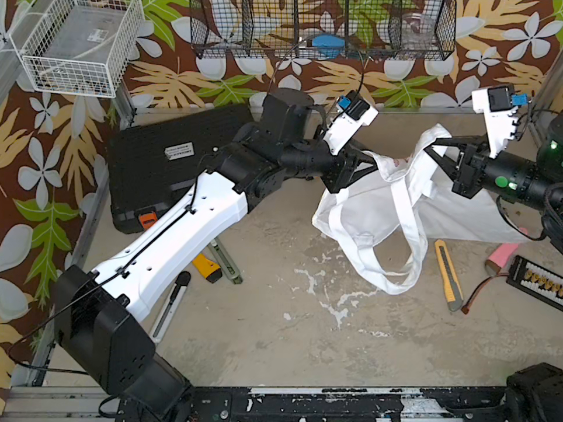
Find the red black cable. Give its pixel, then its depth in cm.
(480, 285), 90.9 cm
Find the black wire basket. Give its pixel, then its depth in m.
(378, 12), 0.993 m
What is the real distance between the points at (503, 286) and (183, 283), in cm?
68.0
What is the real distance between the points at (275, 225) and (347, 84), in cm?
45.3
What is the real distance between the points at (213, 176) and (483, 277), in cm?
67.2
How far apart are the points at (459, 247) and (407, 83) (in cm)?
47.6
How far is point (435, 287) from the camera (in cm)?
90.9
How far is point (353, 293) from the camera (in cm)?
90.3
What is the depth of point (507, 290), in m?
0.911
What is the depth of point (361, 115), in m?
0.622
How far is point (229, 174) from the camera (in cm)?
53.3
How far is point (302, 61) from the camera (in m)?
1.148
